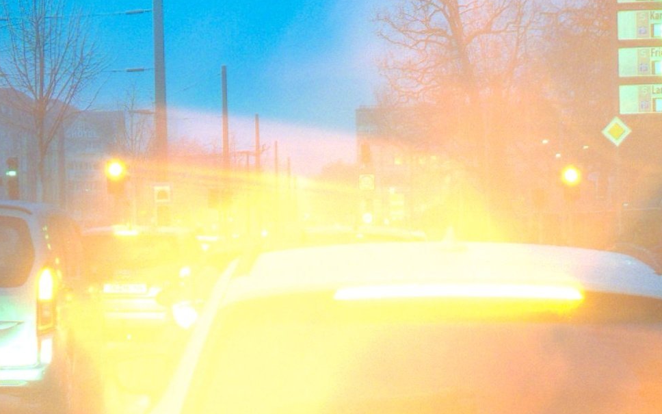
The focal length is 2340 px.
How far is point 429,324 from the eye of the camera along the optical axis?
502cm

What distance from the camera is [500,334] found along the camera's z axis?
198 inches

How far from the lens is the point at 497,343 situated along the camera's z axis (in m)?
5.01

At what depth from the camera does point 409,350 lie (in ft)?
16.4

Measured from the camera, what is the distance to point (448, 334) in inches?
198

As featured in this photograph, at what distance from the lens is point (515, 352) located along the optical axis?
5006 millimetres
